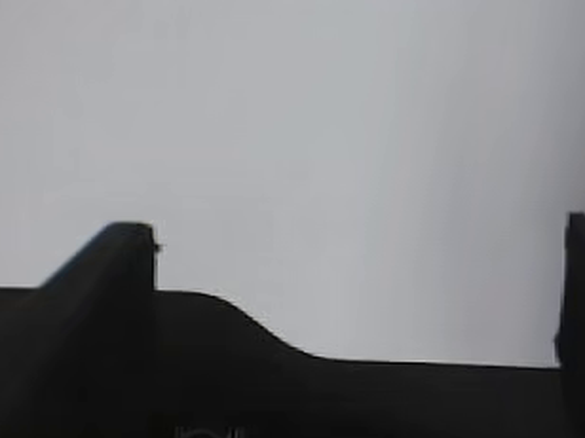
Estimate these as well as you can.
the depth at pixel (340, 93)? The camera is 38.5cm from pixel (340, 93).
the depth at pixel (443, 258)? The camera is 36.7cm from pixel (443, 258).
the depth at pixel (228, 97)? The camera is 39.6cm from pixel (228, 97).
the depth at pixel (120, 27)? The camera is 41.2cm from pixel (120, 27).
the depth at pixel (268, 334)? The camera is 38.5cm from pixel (268, 334).
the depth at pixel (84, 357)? The camera is 9.9cm from pixel (84, 357).
